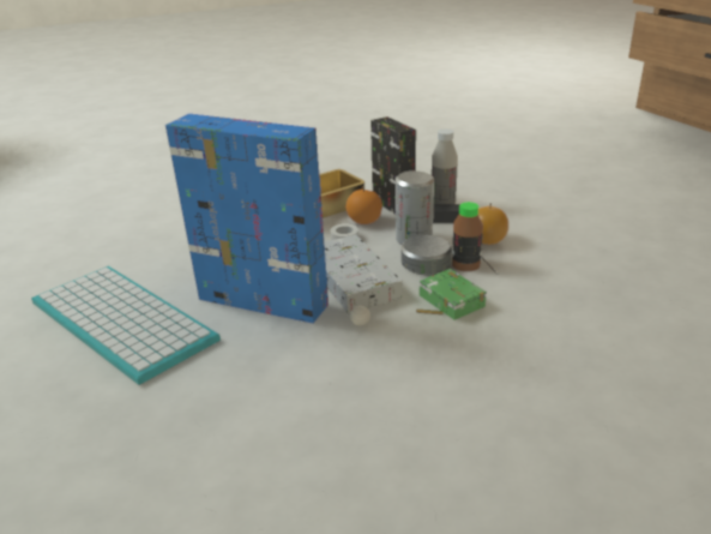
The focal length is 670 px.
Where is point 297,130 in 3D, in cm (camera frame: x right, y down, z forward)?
(-7.4, -17.7, 88.0)

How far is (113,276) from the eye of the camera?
1.095m

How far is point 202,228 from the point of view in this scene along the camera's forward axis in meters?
0.978

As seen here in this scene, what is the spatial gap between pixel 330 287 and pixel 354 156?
23.60 inches

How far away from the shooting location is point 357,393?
2.774ft

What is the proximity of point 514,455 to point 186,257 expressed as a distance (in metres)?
0.683

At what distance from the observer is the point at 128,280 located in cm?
108.7

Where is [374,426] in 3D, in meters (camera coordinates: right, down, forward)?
(0.023, 0.191, 0.791)

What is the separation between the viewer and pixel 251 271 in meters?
0.981

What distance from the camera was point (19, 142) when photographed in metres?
1.728

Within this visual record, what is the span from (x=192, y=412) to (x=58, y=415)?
0.537 feet

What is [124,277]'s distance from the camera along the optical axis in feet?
3.590

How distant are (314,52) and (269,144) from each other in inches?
70.25

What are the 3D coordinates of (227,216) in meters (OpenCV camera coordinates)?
(-0.179, -0.070, 0.949)

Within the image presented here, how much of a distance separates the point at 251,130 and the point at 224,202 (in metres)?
0.113

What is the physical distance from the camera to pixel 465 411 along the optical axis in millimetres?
807

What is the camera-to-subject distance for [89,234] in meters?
1.265

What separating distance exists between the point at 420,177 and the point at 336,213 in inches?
8.99
